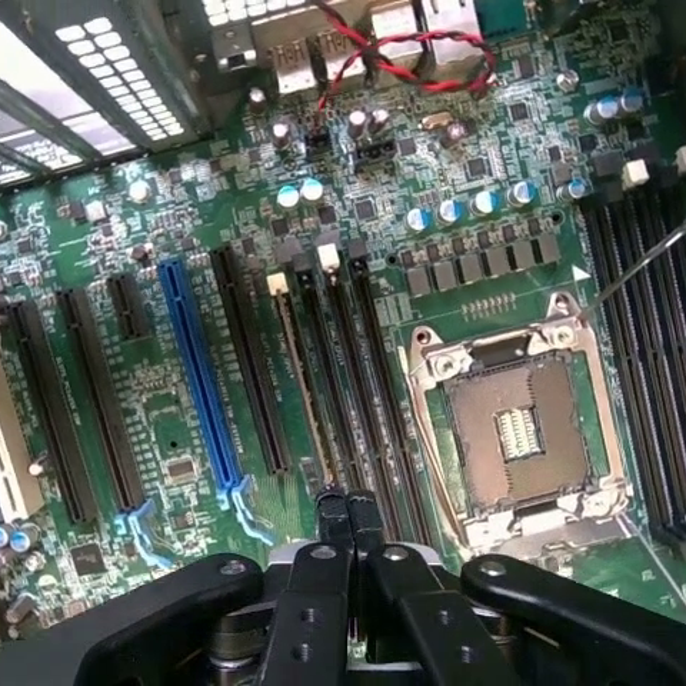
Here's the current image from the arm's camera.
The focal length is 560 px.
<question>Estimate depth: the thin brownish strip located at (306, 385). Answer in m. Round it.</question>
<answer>Approx. 0.22 m</answer>
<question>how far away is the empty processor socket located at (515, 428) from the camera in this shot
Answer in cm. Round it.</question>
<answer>Approx. 22 cm</answer>
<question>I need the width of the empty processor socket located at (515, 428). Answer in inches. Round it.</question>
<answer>Approx. 3 in</answer>
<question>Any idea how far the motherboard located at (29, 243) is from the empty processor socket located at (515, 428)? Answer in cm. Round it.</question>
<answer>Approx. 21 cm</answer>
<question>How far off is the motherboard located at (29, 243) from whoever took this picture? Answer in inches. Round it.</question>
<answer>Approx. 9 in</answer>
